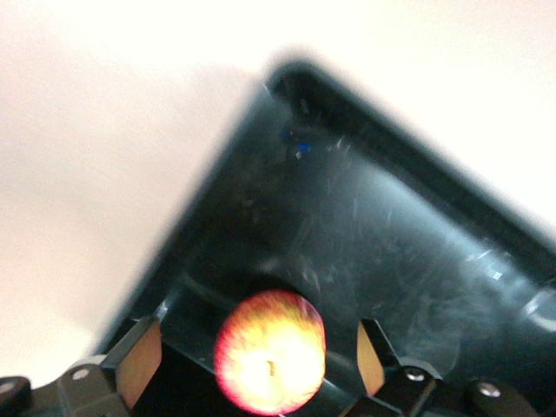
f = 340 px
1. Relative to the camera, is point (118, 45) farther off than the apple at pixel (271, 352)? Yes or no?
yes
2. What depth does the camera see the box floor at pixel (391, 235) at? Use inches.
About 9.3 in from the camera.
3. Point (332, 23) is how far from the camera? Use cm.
Around 21.1 cm.
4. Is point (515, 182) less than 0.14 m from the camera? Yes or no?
no
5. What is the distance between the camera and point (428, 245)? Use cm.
Roughly 23.6 cm.
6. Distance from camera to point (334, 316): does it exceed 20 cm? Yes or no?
yes
